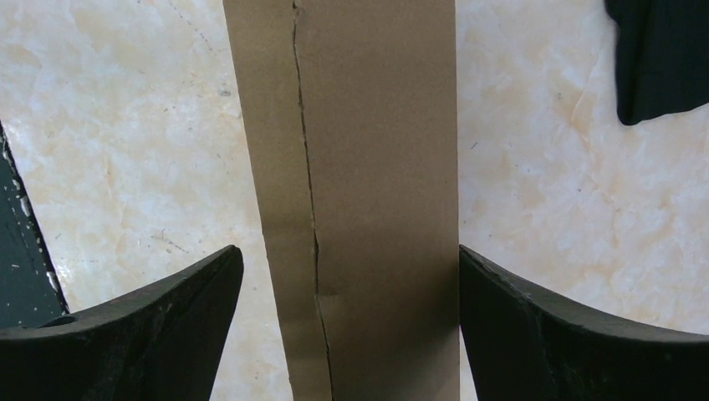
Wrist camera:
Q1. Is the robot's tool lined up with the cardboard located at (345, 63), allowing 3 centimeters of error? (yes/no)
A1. No.

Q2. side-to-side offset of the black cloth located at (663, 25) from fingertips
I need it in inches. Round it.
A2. 10 inches to the right.

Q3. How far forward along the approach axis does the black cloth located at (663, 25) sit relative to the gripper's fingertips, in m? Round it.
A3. 0.21 meters.

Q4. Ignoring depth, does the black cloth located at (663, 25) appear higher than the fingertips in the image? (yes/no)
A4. Yes.

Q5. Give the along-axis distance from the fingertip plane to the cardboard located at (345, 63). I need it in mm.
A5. 7 millimeters.

